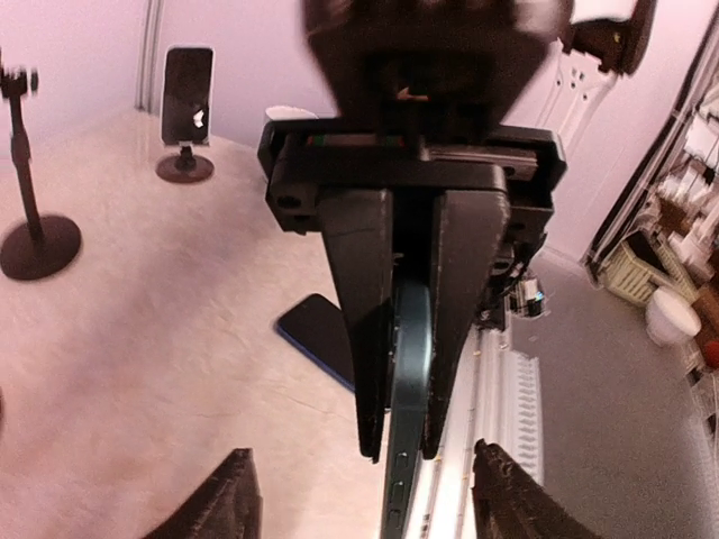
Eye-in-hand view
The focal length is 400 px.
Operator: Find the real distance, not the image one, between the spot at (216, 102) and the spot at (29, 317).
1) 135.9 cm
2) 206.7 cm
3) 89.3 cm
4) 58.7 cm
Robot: 4
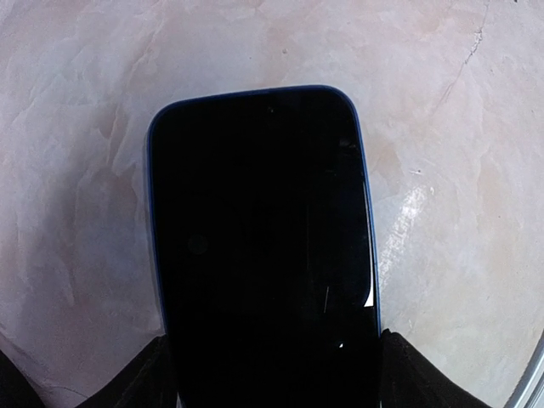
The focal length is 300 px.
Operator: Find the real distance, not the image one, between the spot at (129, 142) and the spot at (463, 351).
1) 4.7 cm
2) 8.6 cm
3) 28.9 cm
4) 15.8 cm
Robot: 4
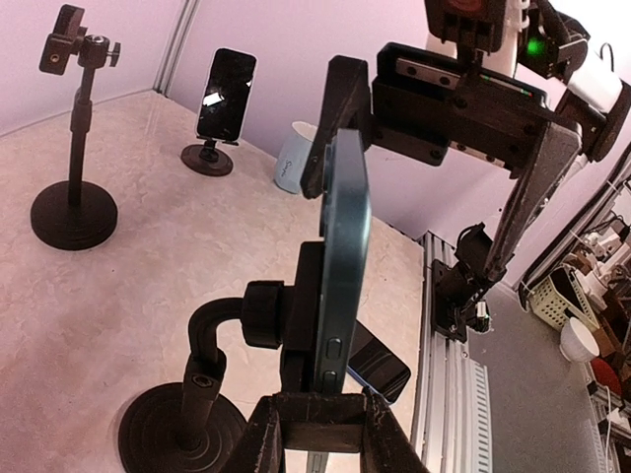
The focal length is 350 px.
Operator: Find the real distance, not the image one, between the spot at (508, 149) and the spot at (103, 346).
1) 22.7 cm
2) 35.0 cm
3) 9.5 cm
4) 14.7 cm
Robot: 2
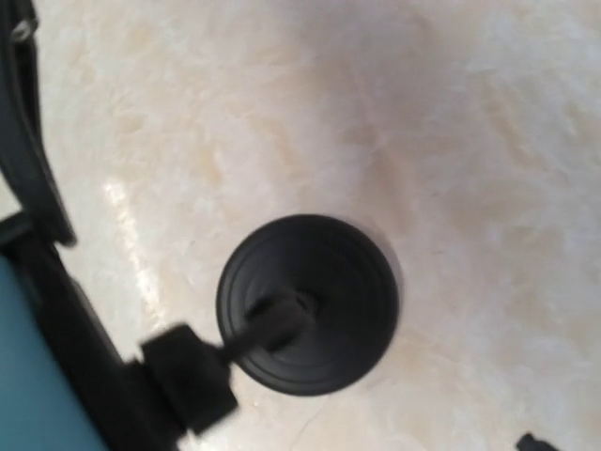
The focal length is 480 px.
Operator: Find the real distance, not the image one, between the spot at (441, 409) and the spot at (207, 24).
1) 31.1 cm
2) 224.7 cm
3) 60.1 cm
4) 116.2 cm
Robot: 1
